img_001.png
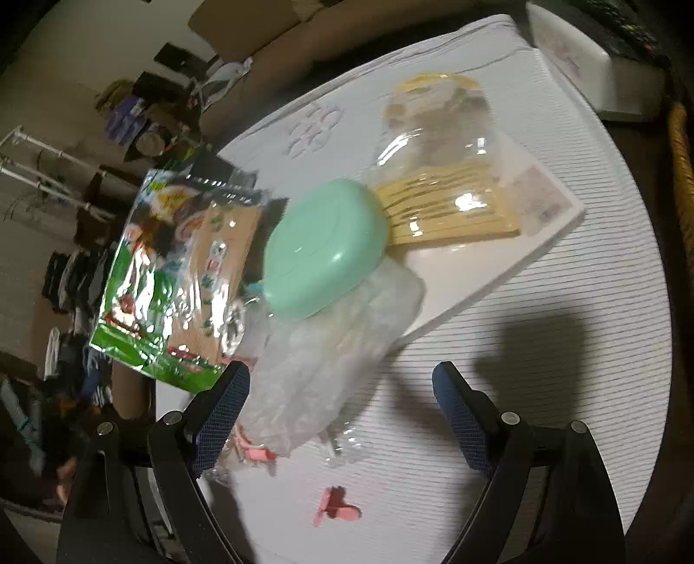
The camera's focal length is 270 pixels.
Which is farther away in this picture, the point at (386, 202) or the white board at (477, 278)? the point at (386, 202)
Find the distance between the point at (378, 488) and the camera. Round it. approx. 18 centimetres
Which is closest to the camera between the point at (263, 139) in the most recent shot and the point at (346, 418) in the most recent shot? the point at (346, 418) in the most recent shot
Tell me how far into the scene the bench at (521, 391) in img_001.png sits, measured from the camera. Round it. approx. 15 centimetres
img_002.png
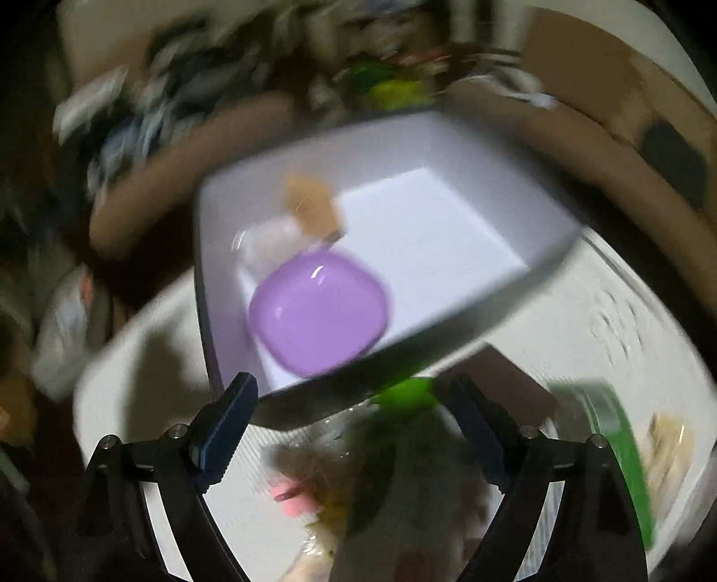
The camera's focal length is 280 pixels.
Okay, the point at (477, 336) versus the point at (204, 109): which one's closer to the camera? the point at (477, 336)
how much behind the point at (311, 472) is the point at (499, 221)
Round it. approx. 10 centimetres
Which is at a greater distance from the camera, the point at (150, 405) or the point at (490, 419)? the point at (150, 405)
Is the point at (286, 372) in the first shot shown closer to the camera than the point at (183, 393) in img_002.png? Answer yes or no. yes
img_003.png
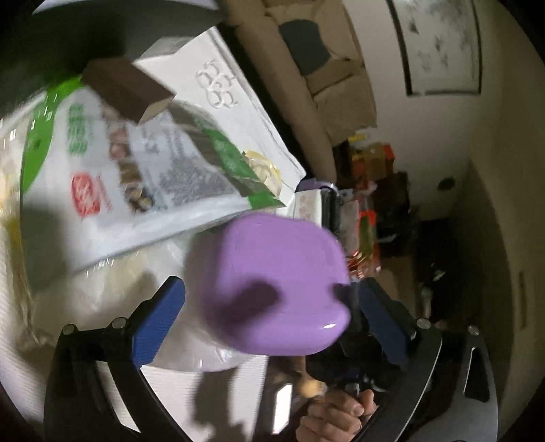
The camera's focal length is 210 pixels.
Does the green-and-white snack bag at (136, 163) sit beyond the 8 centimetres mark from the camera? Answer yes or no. yes
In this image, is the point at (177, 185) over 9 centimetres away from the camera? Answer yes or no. yes
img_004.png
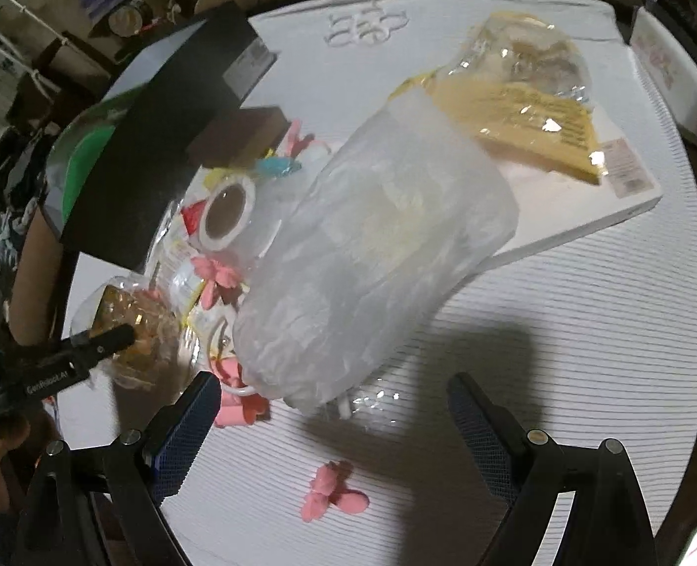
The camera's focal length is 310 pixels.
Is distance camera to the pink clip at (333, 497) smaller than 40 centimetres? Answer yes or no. yes
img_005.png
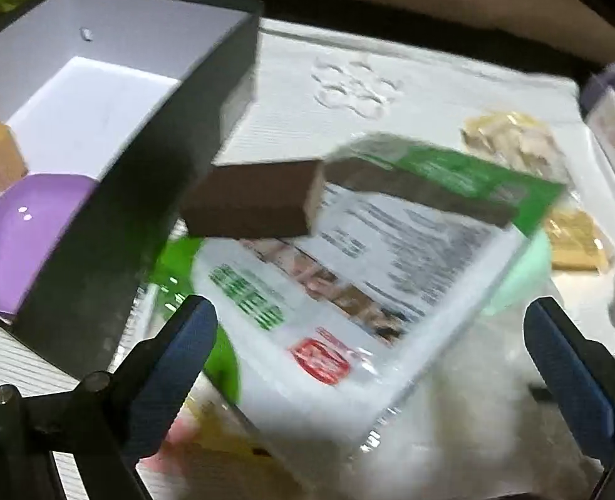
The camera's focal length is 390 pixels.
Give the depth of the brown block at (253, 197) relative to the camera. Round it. approx. 27 centimetres
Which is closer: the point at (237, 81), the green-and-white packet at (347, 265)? the green-and-white packet at (347, 265)
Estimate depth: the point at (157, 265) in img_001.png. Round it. approx. 31 centimetres
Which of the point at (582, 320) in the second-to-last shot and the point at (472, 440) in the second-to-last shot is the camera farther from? the point at (582, 320) in the second-to-last shot
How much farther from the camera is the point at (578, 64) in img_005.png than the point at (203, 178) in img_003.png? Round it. 77 centimetres
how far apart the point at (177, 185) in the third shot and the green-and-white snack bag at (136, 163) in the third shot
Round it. approx. 4 centimetres
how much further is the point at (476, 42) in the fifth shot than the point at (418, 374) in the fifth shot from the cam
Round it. approx. 76 centimetres
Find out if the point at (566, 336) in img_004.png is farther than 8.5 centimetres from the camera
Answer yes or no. yes
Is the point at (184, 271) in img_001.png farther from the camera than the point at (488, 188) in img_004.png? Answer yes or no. yes
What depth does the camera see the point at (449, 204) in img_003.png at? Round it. approx. 276 centimetres
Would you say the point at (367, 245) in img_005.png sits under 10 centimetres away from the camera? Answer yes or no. no
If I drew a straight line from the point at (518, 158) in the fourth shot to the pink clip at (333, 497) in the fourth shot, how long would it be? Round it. approx. 25 centimetres
